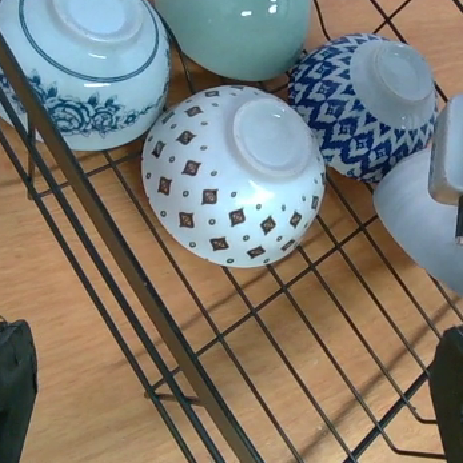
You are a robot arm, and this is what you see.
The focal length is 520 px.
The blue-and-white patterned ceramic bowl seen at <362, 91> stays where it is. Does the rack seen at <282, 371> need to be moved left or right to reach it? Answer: right
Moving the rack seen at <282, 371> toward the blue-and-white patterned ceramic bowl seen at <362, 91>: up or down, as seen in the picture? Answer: up
